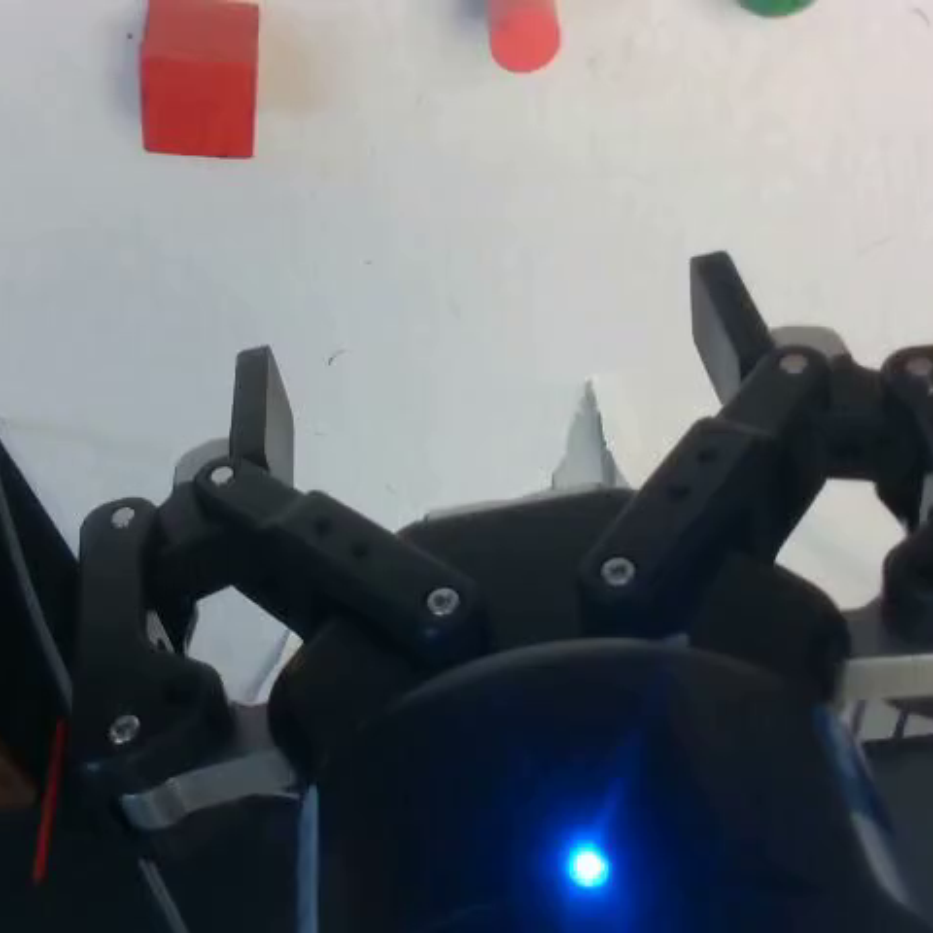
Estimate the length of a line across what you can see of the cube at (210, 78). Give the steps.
Actual size ≈ 4.9 cm
Endpoints: (140, 78), (255, 78)
Apparent size = 255 - 140 = 115 px
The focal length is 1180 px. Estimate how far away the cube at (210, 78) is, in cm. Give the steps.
Distance = focal length · actual size / apparent size = 1180 · 4.9 / 115 = 50.3 cm
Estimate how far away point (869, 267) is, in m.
0.654
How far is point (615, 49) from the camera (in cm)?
55.4
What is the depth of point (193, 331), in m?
0.689
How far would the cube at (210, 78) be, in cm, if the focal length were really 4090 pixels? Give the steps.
Distance = focal length · actual size / apparent size = 4090 · 4.9 / 115 = 174.3 cm
